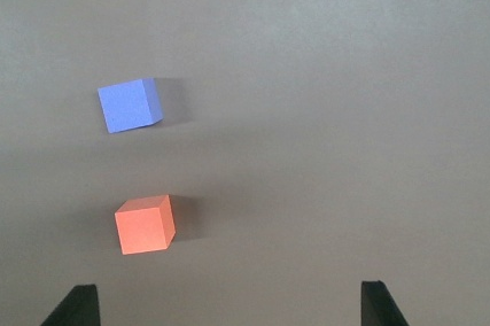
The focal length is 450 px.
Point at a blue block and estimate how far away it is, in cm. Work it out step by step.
Location: (131, 103)
Endpoints: (103, 111), (158, 99)
Size in the image = √((158 − 103)² + (111 − 99)²) = 56 px
Physical size ≈ 7.2 cm
Depth = focal length × physical size ÷ size in the image = 450 × 7.2 ÷ 56 = 57.9 cm
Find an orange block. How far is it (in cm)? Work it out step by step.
Location: (146, 226)
Endpoints: (117, 229), (172, 220)
Size in the image = √((172 − 117)² + (229 − 220)²) = 56 px
Physical size ≈ 7.6 cm
Depth = focal length × physical size ÷ size in the image = 450 × 7.6 ÷ 56 = 61.1 cm
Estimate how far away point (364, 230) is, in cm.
66.4
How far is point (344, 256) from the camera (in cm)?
67.2
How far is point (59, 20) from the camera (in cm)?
61.9
